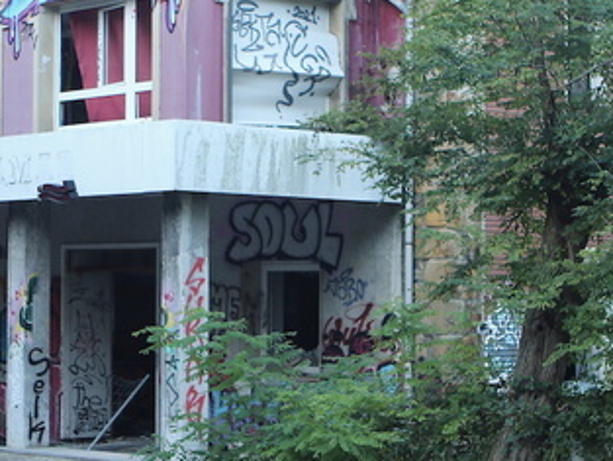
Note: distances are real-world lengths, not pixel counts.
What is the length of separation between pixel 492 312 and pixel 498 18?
9.21 feet

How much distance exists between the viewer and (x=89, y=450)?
19.9 meters

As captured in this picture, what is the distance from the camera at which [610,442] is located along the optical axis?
13807 mm

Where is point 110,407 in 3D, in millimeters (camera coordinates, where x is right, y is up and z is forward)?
(-2763, -2487, 22989)

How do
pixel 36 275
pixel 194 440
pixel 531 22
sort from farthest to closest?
pixel 36 275 > pixel 194 440 > pixel 531 22

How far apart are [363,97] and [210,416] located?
176 inches

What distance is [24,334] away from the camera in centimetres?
2011

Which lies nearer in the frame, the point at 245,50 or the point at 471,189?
the point at 471,189

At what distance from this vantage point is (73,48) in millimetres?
20122

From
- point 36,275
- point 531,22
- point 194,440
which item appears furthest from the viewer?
point 36,275

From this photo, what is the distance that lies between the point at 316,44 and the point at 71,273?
544 cm

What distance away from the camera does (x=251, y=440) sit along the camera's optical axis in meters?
16.0

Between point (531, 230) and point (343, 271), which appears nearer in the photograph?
point (531, 230)

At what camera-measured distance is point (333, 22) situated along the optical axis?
19919 millimetres

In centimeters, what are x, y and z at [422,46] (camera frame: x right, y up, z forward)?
(104, 165, 1469)

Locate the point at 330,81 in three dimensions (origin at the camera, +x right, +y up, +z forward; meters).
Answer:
(0.29, 1.81, 19.91)

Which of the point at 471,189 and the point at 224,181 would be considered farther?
the point at 224,181

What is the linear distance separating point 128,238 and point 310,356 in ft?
10.0

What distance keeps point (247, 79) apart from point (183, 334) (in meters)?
3.30

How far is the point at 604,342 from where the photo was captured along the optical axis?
13791 mm

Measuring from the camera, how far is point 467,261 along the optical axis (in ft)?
50.4

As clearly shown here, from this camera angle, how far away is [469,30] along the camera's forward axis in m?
14.6

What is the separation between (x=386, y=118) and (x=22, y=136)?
546 centimetres
